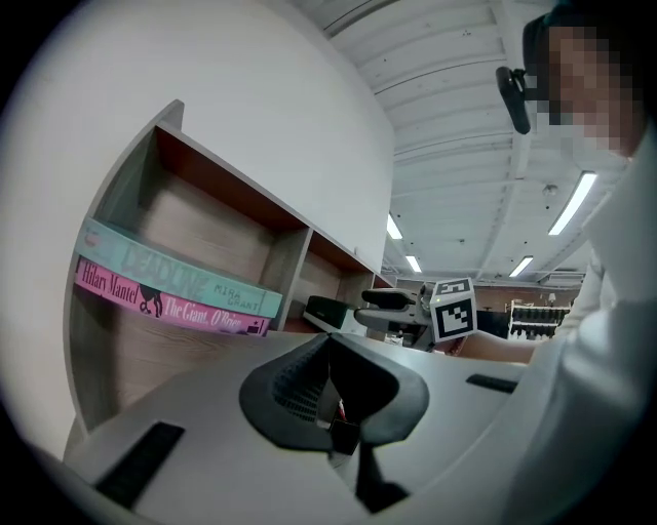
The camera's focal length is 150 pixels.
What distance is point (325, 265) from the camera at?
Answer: 52.0 cm
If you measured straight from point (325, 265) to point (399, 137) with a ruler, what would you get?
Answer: 177.7 cm
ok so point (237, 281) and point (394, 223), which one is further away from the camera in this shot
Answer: point (394, 223)
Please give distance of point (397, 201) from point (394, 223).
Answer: 46.6 cm
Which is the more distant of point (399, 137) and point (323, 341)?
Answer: point (399, 137)
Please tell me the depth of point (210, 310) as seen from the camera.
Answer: 14.6 cm
